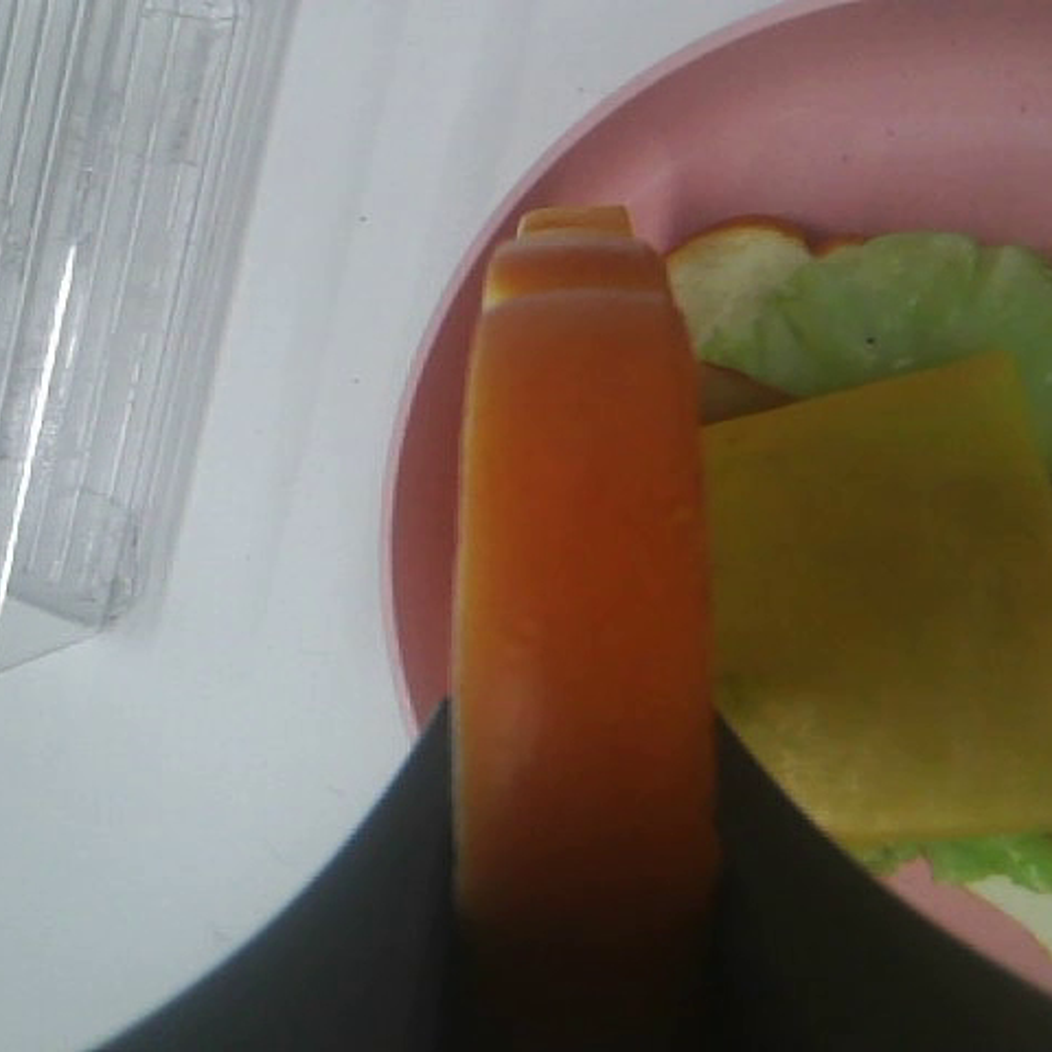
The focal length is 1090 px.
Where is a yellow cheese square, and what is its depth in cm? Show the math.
Location: (904, 595)
Edge pixels: (835, 394), (962, 881)
Size in the image = sqrt((962 - 835)^2 + (881 - 394)^2) = 503 px
Physical size ≈ 9.0 cm
Distance = focal length * physical size / size in the image = 1090 * 9.0 / 503 = 19.5 cm
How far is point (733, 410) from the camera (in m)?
0.198
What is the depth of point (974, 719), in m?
0.181
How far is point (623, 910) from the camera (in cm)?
7.4
